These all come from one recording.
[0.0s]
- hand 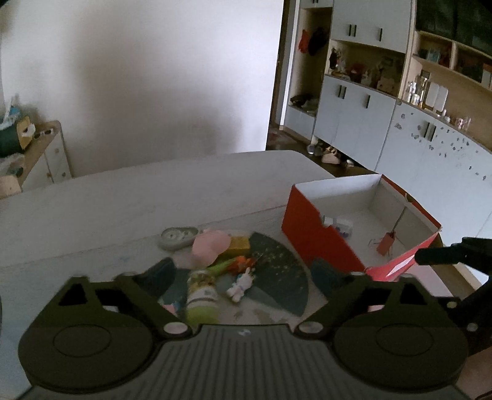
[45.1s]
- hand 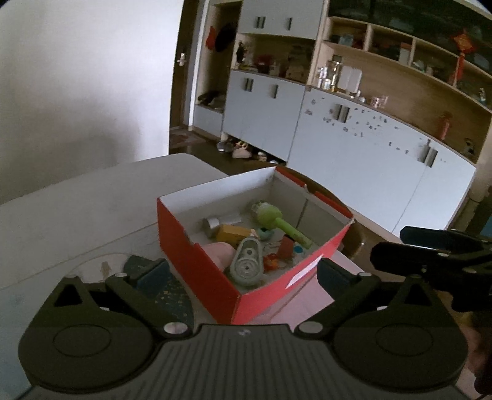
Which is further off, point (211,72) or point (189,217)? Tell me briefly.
My answer is point (211,72).
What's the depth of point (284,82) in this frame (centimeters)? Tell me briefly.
I'd say 189.2 centimeters.
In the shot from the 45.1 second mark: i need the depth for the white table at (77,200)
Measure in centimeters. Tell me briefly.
Approximately 43.9 centimeters.
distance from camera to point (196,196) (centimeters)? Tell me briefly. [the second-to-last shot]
Its depth is about 51.4 centimeters.
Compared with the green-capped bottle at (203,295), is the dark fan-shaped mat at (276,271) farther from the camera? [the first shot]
Yes.
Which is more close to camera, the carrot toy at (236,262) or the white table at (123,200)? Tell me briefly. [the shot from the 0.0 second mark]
The carrot toy is closer.
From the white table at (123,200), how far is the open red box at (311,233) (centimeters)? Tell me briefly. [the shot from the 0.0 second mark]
That's roughly 40.9 centimeters.
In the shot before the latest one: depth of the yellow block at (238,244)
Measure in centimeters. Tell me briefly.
37.3 centimeters or so.
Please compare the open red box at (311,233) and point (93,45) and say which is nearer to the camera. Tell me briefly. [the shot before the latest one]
It's the open red box at (311,233).
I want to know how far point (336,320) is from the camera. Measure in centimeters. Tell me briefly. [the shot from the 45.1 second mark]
About 6.3 centimeters.
